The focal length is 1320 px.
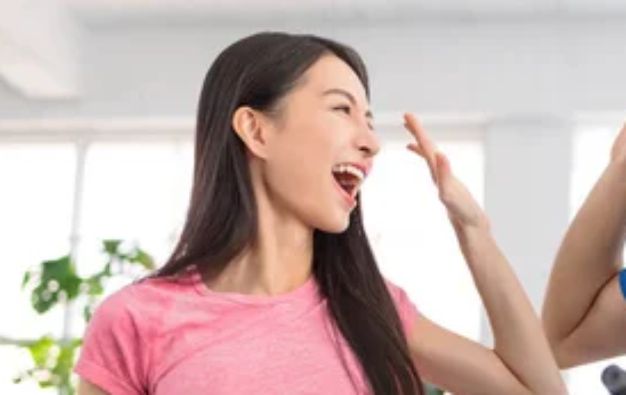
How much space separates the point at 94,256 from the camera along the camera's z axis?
7.53 m

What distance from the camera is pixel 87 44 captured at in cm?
753

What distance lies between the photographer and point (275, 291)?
1734mm

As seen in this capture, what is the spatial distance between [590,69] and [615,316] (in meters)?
5.42

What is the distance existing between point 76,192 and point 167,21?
3.67 ft

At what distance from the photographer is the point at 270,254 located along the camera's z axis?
1.75 metres

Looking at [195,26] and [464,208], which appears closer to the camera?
[464,208]

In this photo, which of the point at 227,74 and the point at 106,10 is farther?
the point at 106,10

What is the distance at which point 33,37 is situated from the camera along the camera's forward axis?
22.4ft

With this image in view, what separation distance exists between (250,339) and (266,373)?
5 cm

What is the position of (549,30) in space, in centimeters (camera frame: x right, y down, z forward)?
(125, -89, 702)

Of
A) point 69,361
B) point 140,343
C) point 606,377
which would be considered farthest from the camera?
point 69,361

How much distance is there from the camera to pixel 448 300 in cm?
701

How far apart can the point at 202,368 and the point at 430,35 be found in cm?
568

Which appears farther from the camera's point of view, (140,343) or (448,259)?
(448,259)

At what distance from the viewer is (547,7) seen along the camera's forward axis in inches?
270

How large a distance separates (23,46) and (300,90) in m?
5.25

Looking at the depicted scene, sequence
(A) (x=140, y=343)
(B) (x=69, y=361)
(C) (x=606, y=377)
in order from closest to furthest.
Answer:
(C) (x=606, y=377) → (A) (x=140, y=343) → (B) (x=69, y=361)

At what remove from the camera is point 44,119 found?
298 inches

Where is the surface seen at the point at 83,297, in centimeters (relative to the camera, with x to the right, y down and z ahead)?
(-125, 55, 739)

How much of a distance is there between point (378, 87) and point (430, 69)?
297 mm

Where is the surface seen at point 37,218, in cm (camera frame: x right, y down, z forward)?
(-155, 12, 772)

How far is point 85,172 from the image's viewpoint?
770 centimetres
